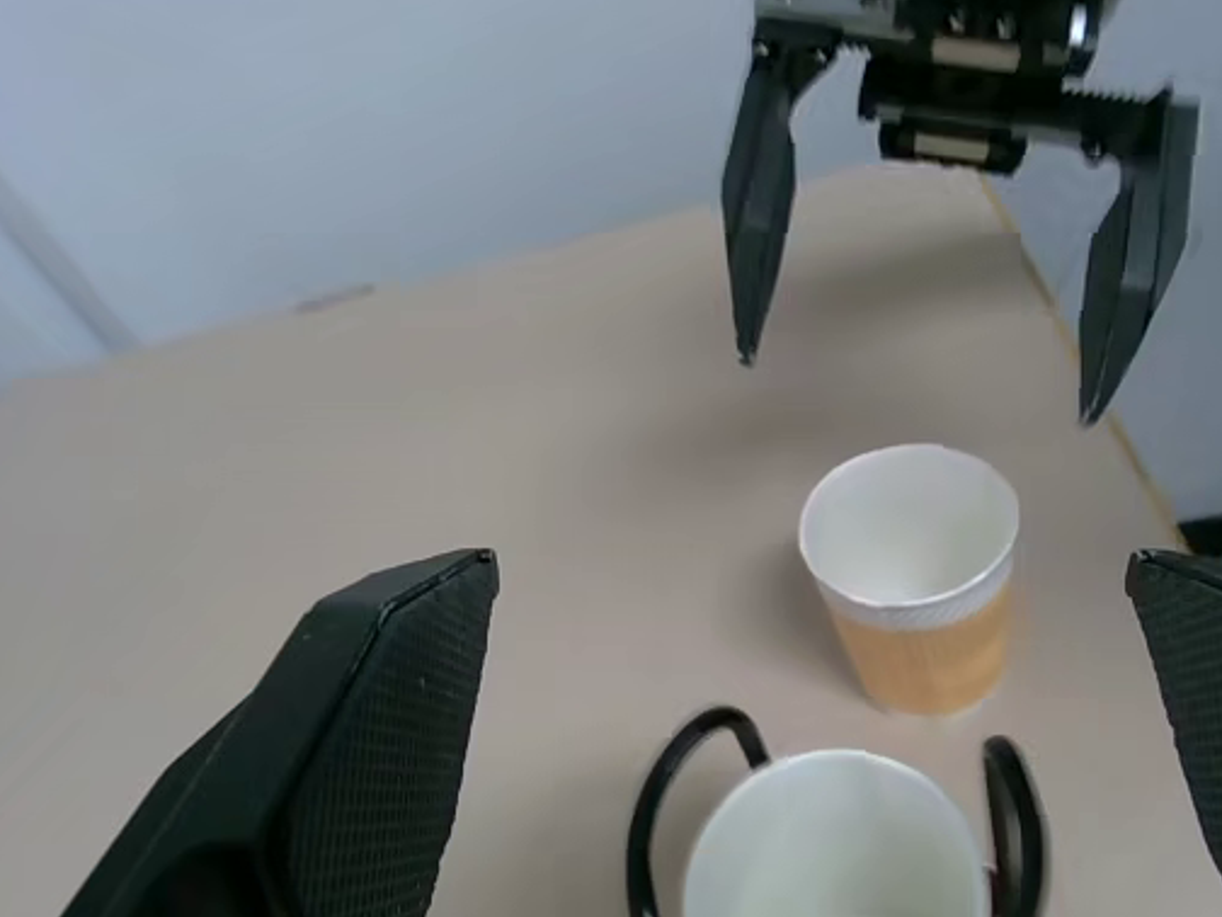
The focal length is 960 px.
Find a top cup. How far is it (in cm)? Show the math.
Location: (908, 527)
Edge pixels: (895, 708), (915, 445)
Size in pixels = sqrt((915 - 895)^2 + (708 - 445)^2) = 264 px
True size: about 9.5 cm
Depth = focal length * true size / size in pixels = 960 * 9.5 / 264 = 34.5 cm
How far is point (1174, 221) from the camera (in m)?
0.23
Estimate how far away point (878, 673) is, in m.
0.33
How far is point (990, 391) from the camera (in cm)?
45.6
